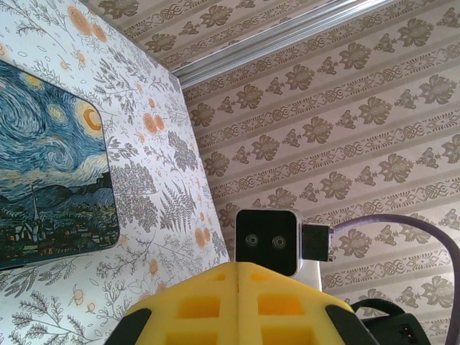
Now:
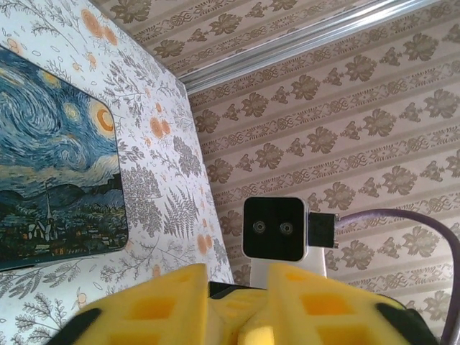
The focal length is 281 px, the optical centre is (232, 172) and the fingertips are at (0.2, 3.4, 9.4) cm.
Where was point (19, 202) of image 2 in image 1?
[4, 205]
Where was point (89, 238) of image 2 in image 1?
[78, 237]
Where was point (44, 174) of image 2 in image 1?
[30, 176]
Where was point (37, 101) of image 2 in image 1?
[20, 104]
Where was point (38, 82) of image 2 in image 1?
[20, 85]
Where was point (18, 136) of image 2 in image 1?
[1, 140]
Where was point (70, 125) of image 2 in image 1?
[55, 126]
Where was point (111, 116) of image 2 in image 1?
[98, 115]
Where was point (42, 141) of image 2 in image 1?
[26, 144]
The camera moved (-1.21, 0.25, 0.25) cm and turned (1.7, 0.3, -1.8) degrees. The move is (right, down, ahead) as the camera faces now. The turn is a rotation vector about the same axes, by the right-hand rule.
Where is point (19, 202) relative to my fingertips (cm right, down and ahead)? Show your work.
Same point in image 1: (4, 205)
Lens distortion: small
Corrected for the turn = (4, 205) rotated by (-1.7, -0.3, 1.8) degrees = (0, 206)
Disparity in x = 0 - 19 = -19 px
Pixels from centre = 0 - 232 = -232 px
Depth = (focal length * move right - pixels from centre * move ahead) / disparity = (281 * (-1.21) - (-232) * 0.25) / (-19) = (-340.01 - (-58)) / (-19) = -282.01 / (-19) = 14.8 cm
Right of the camera ≈ -11.4 cm
Down from the camera ≈ 1.6 cm
Offset = (right, down, depth) - fingertips = (-11.4, 1.6, 14.8) - (0.2, 3.4, 9.4) = (-11.6, -1.8, 5.4) cm
Between the fingers? no
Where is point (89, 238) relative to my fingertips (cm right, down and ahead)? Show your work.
Same point in image 1: (78, 237)
Lens distortion: small
Corrected for the turn = (78, 237) rotated by (-1.7, -0.3, 1.8) degrees = (73, 241)
Disparity in x = 73 - 89 = -16 px
Pixels from centre = 73 - 232 = -159 px
Depth = (focal length * move right - pixels from centre * move ahead) / disparity = (281 * (-1.21) - (-159) * 0.25) / (-16) = (-340.01 - (-39.75)) / (-16) = -300.26 / (-16) = 18.8 cm
Right of the camera = (x - centre x) * depth / focal length = (89 - 232) * 18.8 / 281 = -9.6 cm
Down from the camera = (y - centre y) * depth / focal length = (238 - 172) * 18.8 / 281 = 4.4 cm
Offset = (right, down, depth) - fingertips = (-9.6, 4.4, 18.8) - (0.2, 3.4, 9.4) = (-9.8, 1.0, 9.4) cm
Between the fingers? no
